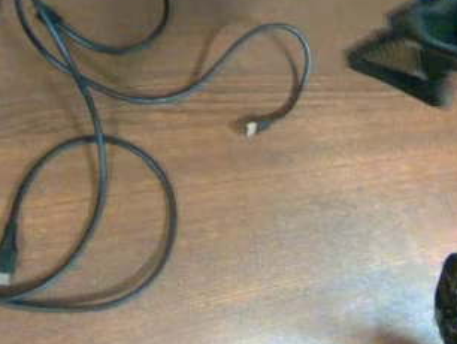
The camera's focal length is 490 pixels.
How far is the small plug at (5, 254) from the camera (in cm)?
35.8
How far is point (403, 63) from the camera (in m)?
0.342
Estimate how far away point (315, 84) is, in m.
0.546
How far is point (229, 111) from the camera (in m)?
0.494
